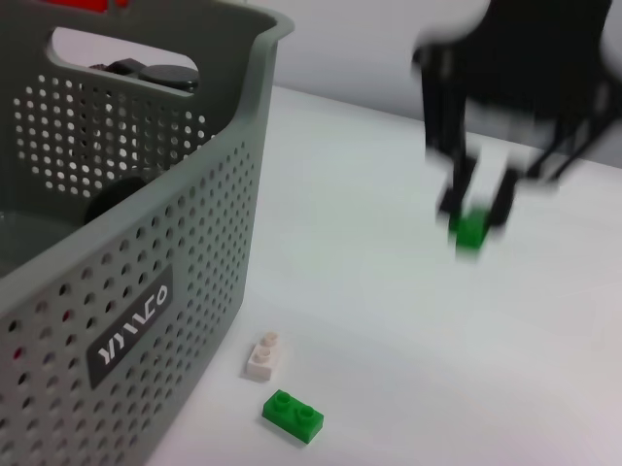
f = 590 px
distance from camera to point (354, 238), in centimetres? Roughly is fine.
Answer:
51 cm
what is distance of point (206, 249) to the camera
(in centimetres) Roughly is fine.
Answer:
29 cm
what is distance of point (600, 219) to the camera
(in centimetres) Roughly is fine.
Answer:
61 cm
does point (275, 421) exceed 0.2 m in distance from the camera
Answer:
yes
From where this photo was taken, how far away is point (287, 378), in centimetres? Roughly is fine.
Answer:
36 cm
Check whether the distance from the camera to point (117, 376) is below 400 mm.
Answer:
yes
